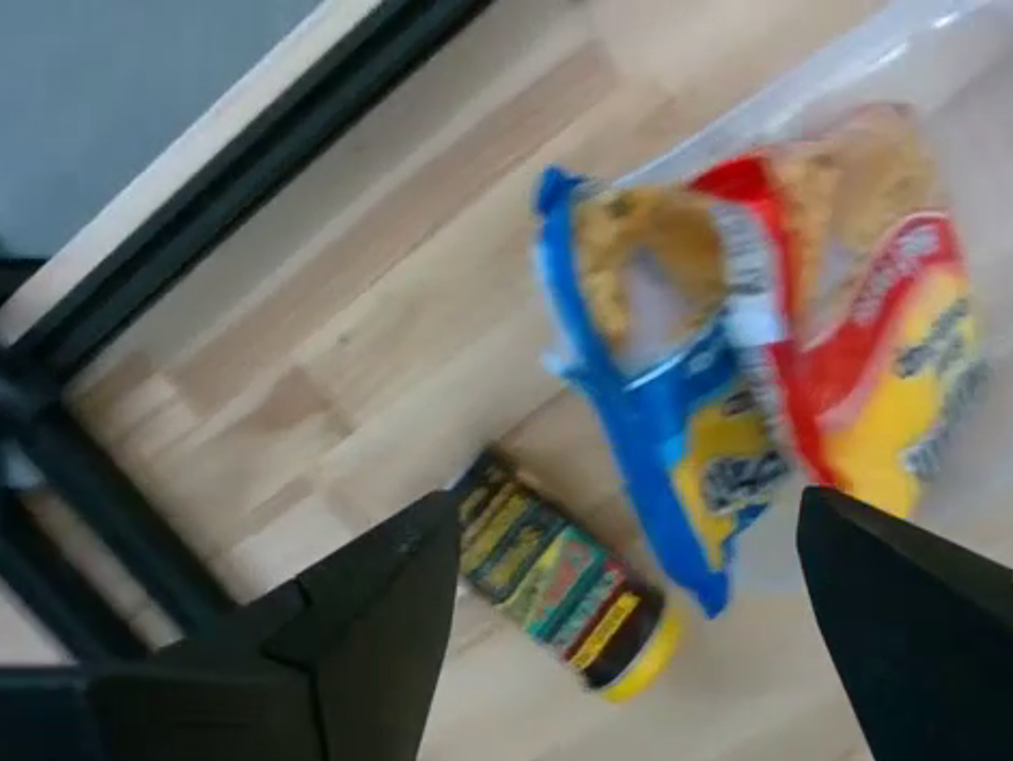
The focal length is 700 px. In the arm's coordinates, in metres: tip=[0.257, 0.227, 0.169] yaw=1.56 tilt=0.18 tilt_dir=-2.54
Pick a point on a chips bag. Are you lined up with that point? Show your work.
Chips bag: at (798, 399)
Going straight down, the gripper lands at: (636, 414)
Error right in the picture ≈ 0.039 m
Error up in the picture ≈ 0.004 m
Picture right, in the arm's axes = (cos(yaw), sin(yaw)) = (cos(1.56), sin(1.56)) = (0.011, 1.000)
Picture up, in the arm's axes = (-sin(yaw), cos(yaw)) = (-1.000, 0.011)
Move = error right · picture right + error up · picture up = 0.039 · (0.011, 1.000) + 0.004 · (-1.000, 0.011) = (-0.004, 0.039) m
Target = tip + move = (0.257, 0.227) + (-0.004, 0.039) = (0.253, 0.266) m
Distance to move = √((-0.004)² + 0.039²) = 0.039 m
Lined up (within 0.02 m)? 0.039 ≥ 0.02, so no
